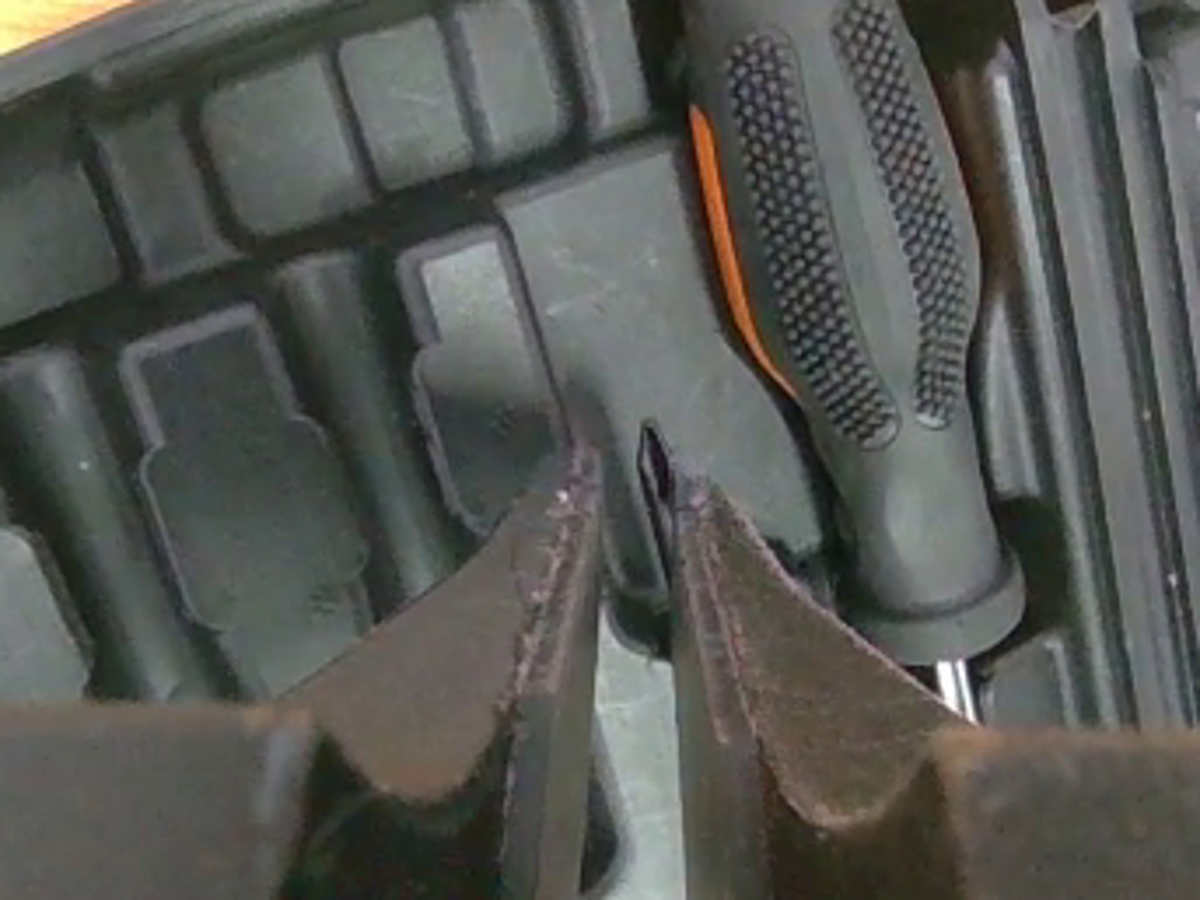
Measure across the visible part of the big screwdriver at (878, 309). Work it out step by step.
Actual span: about 2.8 cm
Opposite edges: (748, 342), (979, 285)
Span in pixels = sqrt((979 - 748)^2 + (342 - 285)^2) = 238 px
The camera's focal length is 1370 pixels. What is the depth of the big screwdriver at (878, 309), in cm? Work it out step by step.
Depth = focal length * actual span / span in pixels = 1370 * 2.8 / 238 = 16.1 cm
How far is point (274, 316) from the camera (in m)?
0.14
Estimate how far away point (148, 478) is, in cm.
13.8
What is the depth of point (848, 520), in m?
0.17
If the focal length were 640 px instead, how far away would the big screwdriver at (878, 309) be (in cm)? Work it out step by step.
Depth = focal length * actual span / span in pixels = 640 * 2.8 / 238 = 7.5 cm
